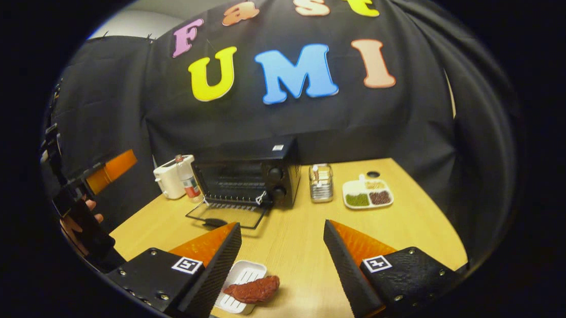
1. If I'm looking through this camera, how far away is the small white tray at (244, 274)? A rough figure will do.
Around 10 inches.
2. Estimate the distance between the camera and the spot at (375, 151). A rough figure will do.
Around 26 inches.
